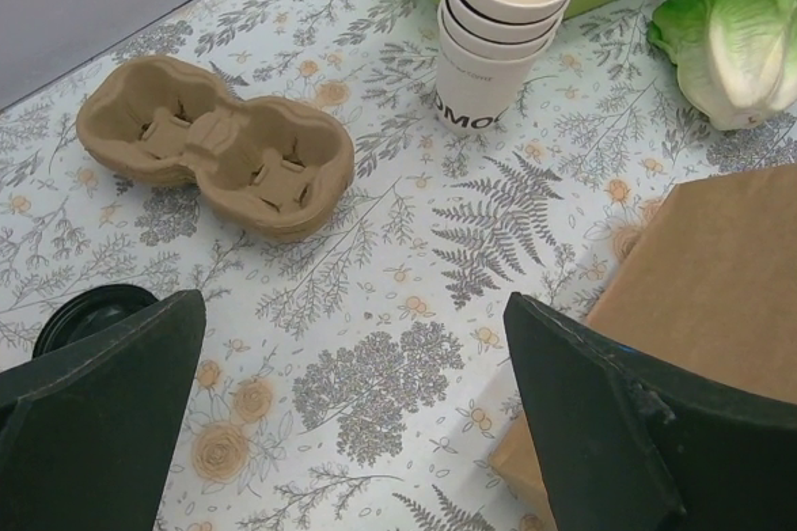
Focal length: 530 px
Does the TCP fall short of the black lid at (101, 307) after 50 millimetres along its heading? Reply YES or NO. YES
